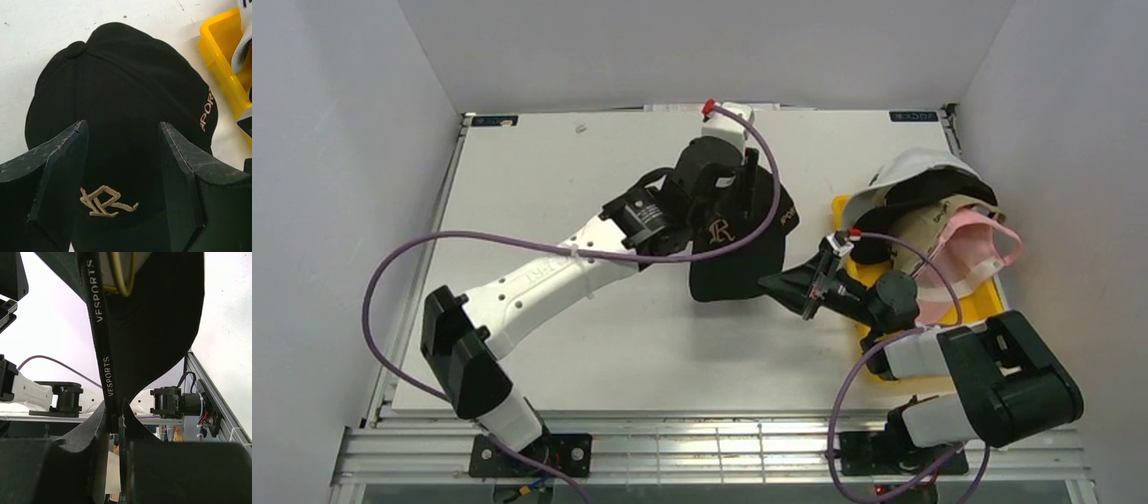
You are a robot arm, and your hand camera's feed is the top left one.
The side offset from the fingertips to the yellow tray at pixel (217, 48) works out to 0.141m right.
